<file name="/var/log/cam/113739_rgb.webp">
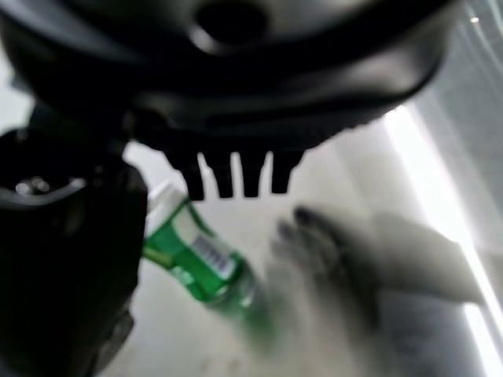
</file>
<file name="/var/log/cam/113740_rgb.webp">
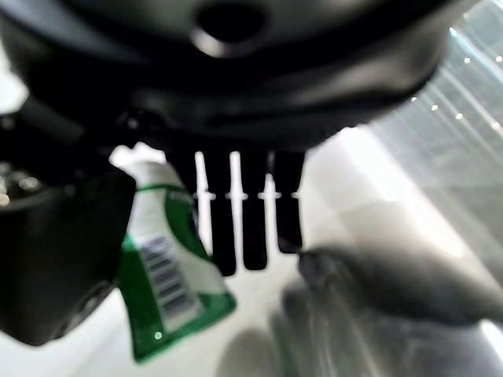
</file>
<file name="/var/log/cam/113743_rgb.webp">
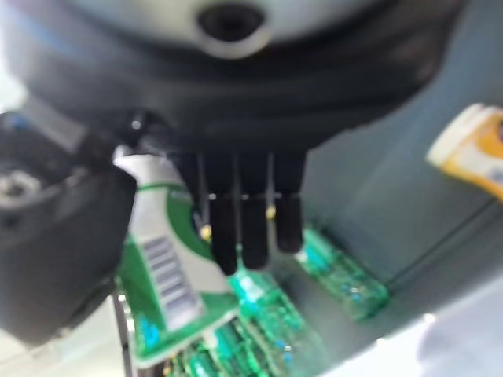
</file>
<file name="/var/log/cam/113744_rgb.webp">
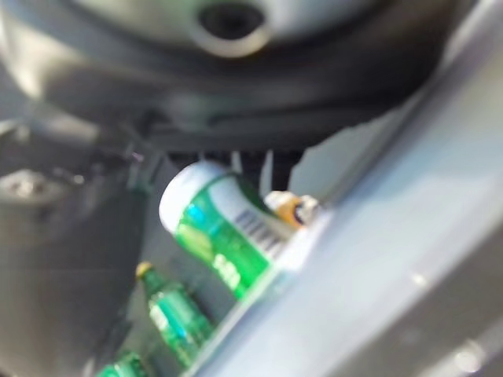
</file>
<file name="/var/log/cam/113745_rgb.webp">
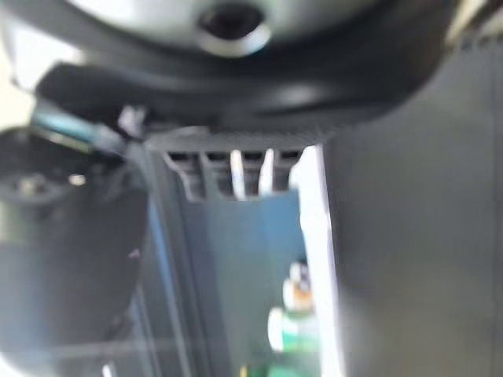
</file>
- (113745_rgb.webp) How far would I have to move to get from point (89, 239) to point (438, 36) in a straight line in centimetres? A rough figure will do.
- around 10 cm
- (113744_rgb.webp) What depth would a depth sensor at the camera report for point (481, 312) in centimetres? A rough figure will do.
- around 4 cm
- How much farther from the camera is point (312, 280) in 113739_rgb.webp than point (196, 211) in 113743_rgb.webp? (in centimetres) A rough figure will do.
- 6 cm
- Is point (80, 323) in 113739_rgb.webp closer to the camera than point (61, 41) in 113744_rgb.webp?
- no
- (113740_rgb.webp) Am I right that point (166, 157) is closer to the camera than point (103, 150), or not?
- no
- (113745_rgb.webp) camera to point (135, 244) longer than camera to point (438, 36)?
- yes
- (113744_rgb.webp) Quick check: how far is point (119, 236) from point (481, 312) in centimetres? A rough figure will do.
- around 9 cm
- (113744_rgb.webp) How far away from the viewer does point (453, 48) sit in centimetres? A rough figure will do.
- around 6 cm
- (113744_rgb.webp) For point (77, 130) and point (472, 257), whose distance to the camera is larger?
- point (77, 130)
